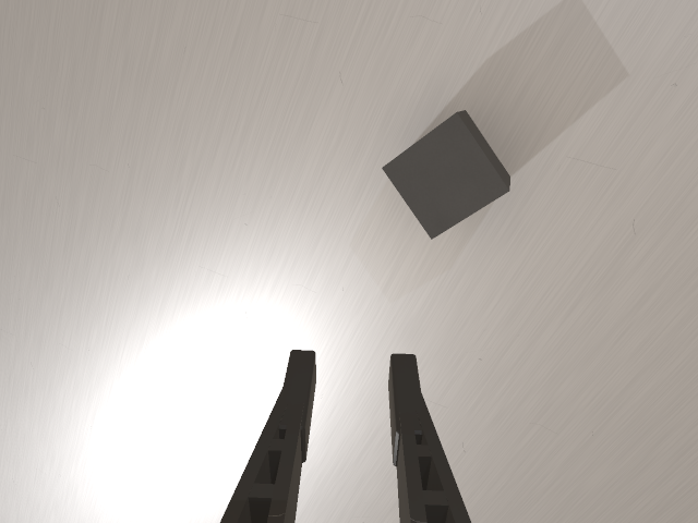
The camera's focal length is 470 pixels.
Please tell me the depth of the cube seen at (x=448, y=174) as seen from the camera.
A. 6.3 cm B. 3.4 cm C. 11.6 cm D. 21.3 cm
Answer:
D
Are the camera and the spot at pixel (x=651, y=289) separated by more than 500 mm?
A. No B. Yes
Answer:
A
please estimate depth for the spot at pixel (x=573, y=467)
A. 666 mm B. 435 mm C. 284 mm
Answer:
C
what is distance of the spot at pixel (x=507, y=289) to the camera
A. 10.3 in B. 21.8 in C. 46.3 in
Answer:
A
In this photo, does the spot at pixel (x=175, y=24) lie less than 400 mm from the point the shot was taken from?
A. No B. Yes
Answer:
B
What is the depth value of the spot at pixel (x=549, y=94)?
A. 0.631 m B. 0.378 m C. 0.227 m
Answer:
C
